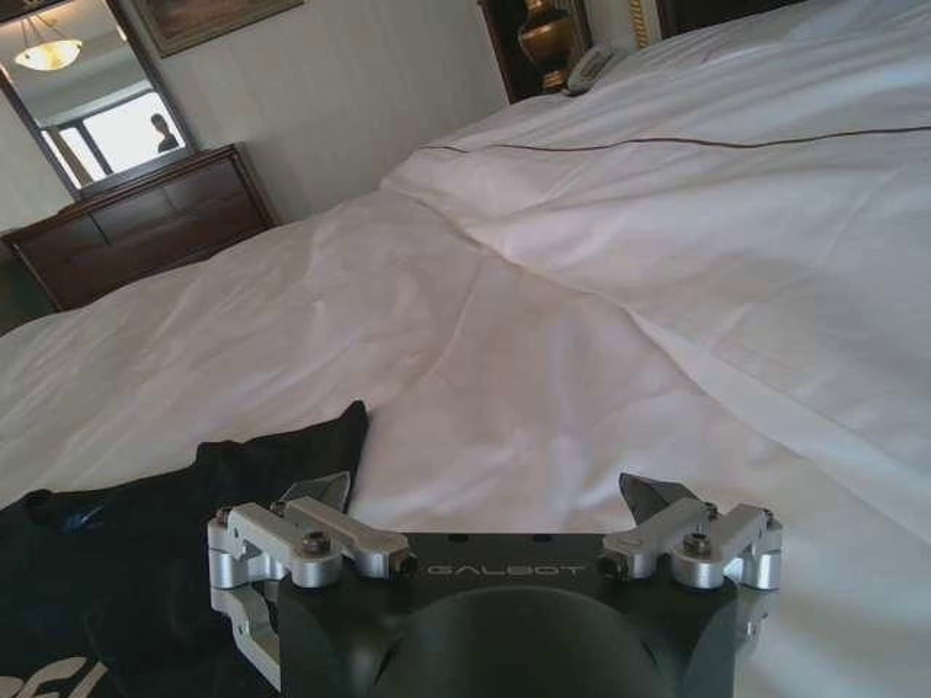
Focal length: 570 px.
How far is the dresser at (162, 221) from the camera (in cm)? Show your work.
True span ≈ 115.0 cm
Edge pixels: (33, 274), (255, 184)
Span in the image = √((255 − 33)² + (274 − 184)²) = 240 px
Distance from the camera = focal length × true span ÷ span in the image = 570 × 115.0 ÷ 240 = 273.1 cm
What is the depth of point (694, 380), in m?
0.348
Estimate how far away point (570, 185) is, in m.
0.602
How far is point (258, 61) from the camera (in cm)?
307.6
